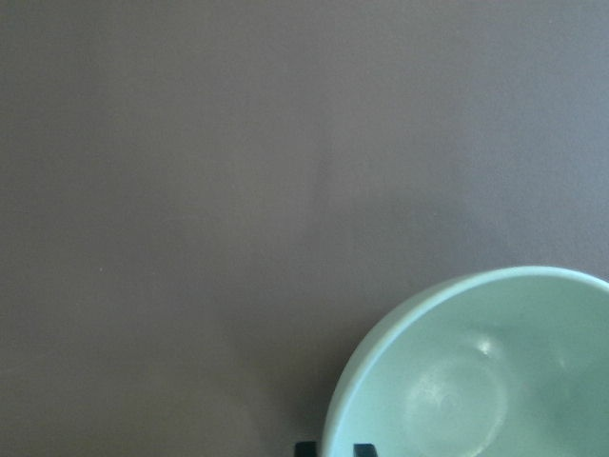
Q1. I need to know if point (162,45) is closer than 300 mm to the camera. Reply YES or NO.
A1. YES

Q2. How far from the camera would you say point (287,114) is? No need to be exact.
A2. Approximately 185 mm

Q3. Estimate the distance between the camera and point (207,367). No need to be exact.
A3. Approximately 184 mm

Q4. distance camera point (298,346)
No need to be exact.
A4. Approximately 188 mm

Q5. what is distance of point (434,229) to the camera
No need to be exact.
A5. Approximately 195 mm

